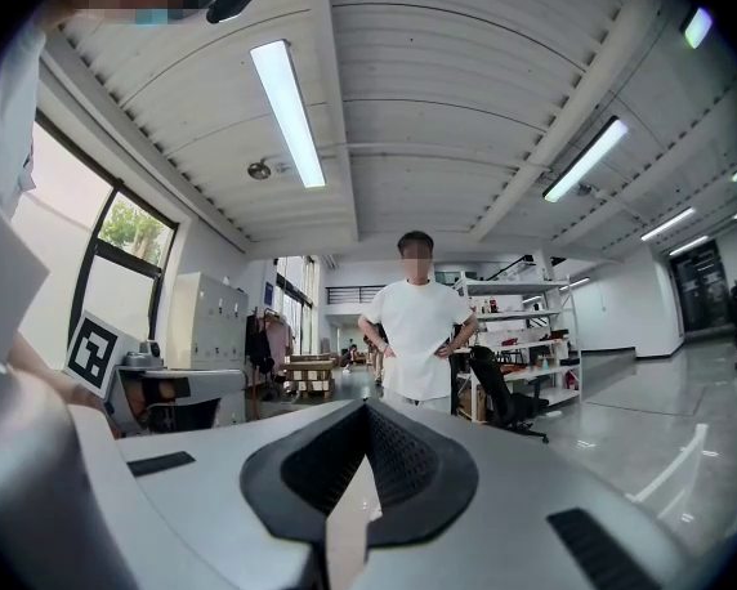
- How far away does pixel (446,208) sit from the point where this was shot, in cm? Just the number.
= 245
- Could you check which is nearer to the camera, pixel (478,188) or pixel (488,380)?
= pixel (488,380)
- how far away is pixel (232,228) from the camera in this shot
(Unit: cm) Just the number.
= 250
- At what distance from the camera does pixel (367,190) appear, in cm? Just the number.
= 216
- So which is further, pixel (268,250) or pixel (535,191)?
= pixel (268,250)
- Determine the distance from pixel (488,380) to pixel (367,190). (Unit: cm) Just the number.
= 240
